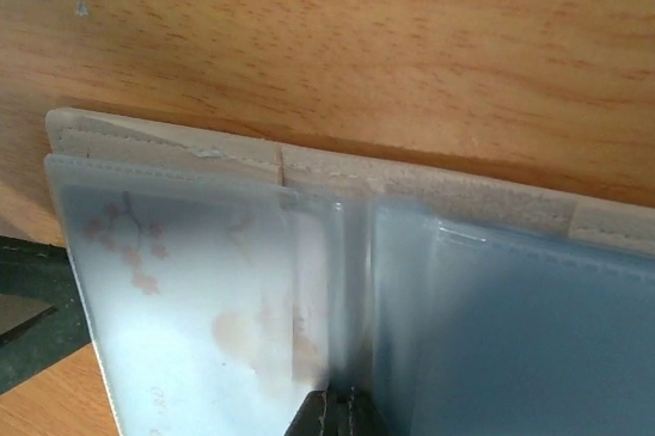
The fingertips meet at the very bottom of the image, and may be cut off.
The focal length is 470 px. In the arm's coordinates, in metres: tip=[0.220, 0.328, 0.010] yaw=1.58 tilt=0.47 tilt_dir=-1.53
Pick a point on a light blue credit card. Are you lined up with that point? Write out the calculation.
Light blue credit card: pixel (177, 312)
Going straight down, the gripper lands at: (344, 405)
Offset right in the picture ~ -0.035 m
Offset up in the picture ~ 0.018 m
Picture right, in the arm's axes = (cos(yaw), sin(yaw)) = (cos(1.58), sin(1.58)) = (-0.009, 1.000)
Picture up, in the arm's axes = (-sin(yaw), cos(yaw)) = (-1.000, -0.009)
Move = offset right * picture right + offset up * picture up = -0.035 * (-0.009, 1.000) + 0.018 * (-1.000, -0.009) = (-0.018, -0.035) m
New position = tip + move = (0.220, 0.328) + (-0.018, -0.035) = (0.202, 0.293) m
Length of the move = sqrt((-0.018)**2 + (-0.035)**2) = 0.039 m
Lined up (within 0.02 m)? 0.039 >= 0.02, so no
